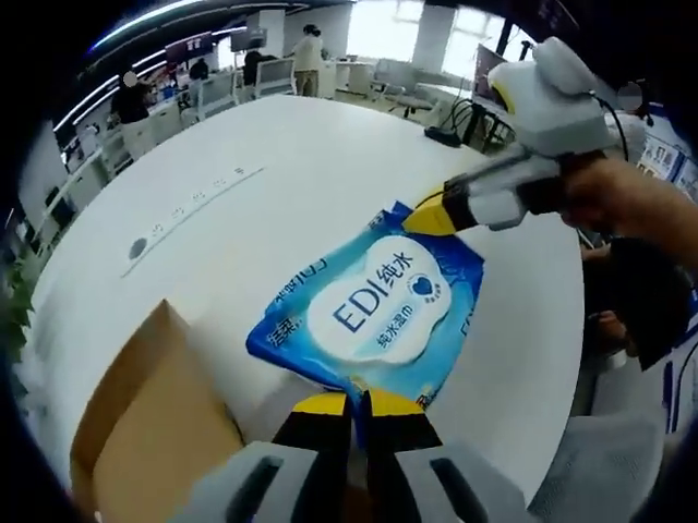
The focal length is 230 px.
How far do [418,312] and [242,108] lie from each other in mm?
903

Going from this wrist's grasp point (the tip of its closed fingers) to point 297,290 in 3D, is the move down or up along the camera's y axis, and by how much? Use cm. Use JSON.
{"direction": "up", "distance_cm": 4.7}

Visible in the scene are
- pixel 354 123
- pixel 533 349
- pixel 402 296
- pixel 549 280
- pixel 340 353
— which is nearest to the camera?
pixel 340 353

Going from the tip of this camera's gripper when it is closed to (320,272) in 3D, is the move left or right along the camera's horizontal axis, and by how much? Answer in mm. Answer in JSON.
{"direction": "left", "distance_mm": 23}

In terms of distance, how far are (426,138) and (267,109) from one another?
51.1cm

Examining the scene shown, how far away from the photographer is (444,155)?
41.4 centimetres

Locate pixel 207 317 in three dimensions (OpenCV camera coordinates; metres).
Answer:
(-0.148, 0.032, 0.187)

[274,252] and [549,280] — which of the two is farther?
[549,280]

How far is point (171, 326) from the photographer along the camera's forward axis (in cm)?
14.7

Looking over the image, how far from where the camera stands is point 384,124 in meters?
0.479

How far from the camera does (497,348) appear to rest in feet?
0.647

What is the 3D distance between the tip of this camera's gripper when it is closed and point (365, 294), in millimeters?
49

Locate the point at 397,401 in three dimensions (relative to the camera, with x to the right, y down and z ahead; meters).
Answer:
(0.017, 0.054, 0.095)

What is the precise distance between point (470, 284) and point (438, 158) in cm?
35.7

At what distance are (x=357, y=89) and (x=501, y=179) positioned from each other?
14.414ft

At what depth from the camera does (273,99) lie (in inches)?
24.37

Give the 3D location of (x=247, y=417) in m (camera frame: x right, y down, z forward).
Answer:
(-0.091, 0.108, 0.146)

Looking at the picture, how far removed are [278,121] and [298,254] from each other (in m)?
0.474

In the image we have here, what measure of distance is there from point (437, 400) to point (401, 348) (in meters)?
0.082

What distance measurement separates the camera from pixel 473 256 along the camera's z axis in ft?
0.579

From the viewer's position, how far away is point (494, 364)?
18.8 cm

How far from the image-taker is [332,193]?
294 mm

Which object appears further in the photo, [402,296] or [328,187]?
[328,187]

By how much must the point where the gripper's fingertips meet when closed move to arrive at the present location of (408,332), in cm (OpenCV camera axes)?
(3.2, -2.1, 1.3)

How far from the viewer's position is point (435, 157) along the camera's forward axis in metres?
0.400

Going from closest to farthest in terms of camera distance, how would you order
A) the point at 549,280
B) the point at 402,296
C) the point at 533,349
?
1. the point at 402,296
2. the point at 533,349
3. the point at 549,280
